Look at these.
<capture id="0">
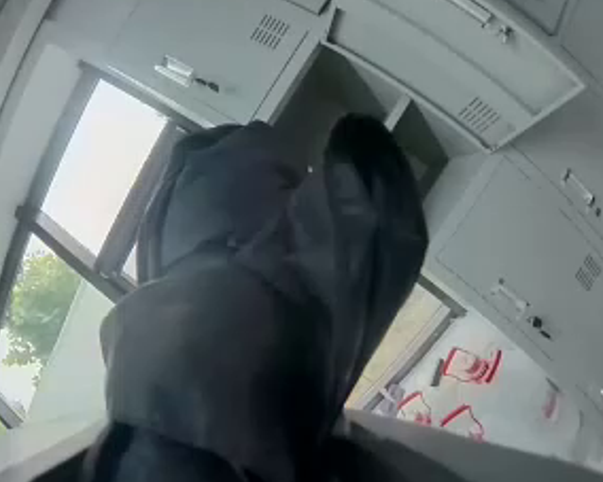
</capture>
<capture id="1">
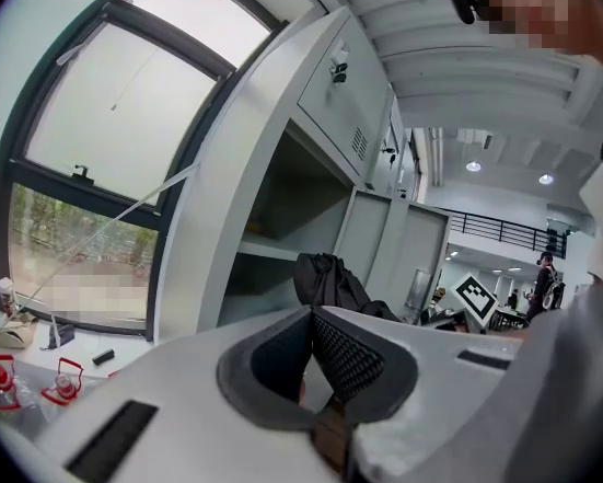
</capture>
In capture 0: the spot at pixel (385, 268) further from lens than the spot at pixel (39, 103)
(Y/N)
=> N.
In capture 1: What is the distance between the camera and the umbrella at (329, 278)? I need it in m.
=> Approx. 0.204 metres.
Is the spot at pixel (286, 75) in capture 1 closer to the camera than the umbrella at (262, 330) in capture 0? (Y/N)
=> N.
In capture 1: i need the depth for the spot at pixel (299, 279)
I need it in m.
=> Approx. 0.217 metres.
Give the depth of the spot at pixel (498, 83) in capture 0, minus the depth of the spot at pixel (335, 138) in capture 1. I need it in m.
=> 0.203 metres.
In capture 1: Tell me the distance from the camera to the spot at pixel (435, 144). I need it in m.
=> Approx. 3.457 metres.
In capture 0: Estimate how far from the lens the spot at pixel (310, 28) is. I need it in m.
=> Approx. 0.615 metres.
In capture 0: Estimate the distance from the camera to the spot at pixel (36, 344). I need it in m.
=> Approx. 1.599 metres.
